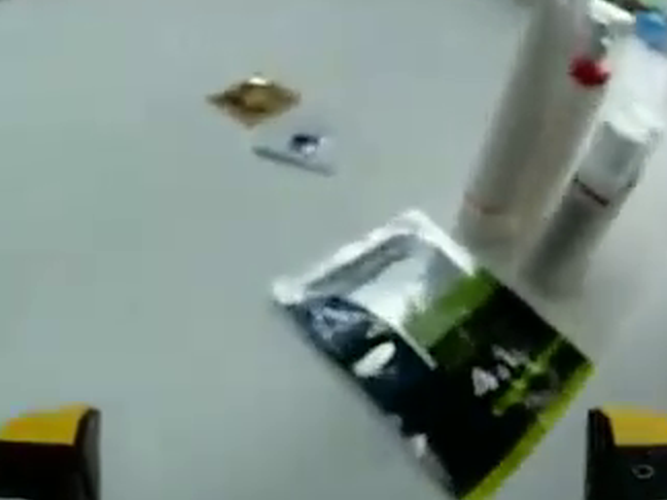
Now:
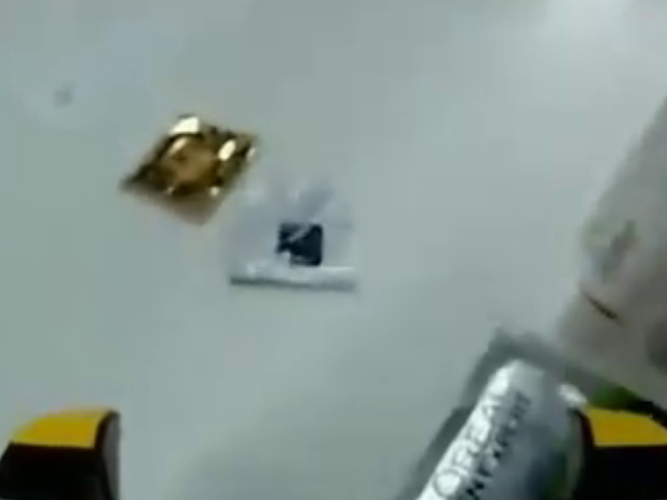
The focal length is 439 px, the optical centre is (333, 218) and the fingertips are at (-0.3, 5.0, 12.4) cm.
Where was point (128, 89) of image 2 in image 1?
[219, 51]
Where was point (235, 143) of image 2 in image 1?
[289, 94]
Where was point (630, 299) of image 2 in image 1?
[495, 197]
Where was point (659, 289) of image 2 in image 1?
[517, 196]
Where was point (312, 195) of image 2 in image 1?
[323, 128]
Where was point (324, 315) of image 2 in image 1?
[305, 179]
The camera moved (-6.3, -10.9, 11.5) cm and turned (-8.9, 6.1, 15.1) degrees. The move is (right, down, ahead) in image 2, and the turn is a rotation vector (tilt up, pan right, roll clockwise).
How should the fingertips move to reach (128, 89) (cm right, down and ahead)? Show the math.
In image 1: (219, 51)
Lens distortion: large, but it mostly cancels out here
Corrected for the turn = (219, 51) rotated by (8.9, -6.1, -15.1) degrees = (103, 7)
Disparity in y = 7 - 89 = -82 px
Pixels from centre = 7 - 218 = -211 px
Depth = (focal length * move down - pixels from centre * move ahead) / disparity = (439 * (-10.9) - (-211) * 11.5) / (-82) = (-4785.1 - (-2426.5)) / (-82) = -2358.6 / (-82) = 28.8 cm
Right of the camera ≈ -15.1 cm
Down from the camera ≈ -9.5 cm
Offset = (right, down, depth) - fingertips = (-15.1, -9.5, 28.8) - (-0.3, 5.0, 12.4) = (-14.8, -14.5, 16.4) cm
Would the fingertips close on that exact spot? no
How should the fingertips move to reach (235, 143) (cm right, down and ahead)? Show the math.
In image 1: (289, 94)
Lens distortion: small
Corrected for the turn = (289, 94) rotated by (8.9, -6.1, -15.1) degrees = (195, 37)
Disparity in y = 37 - 143 = -106 px
Pixels from centre = 37 - 218 = -181 px
Depth = (focal length * move down - pixels from centre * move ahead) / disparity = (439 * (-10.9) - (-181) * 11.5) / (-106) = (-4785.1 - (-2081.5)) / (-106) = -2703.6 / (-106) = 25.5 cm
Right of the camera ≈ -5.9 cm
Down from the camera ≈ -4.5 cm
Offset = (right, down, depth) - fingertips = (-5.9, -4.5, 25.5) - (-0.3, 5.0, 12.4) = (-5.6, -9.5, 13.1) cm
Would the fingertips close on that exact spot? no
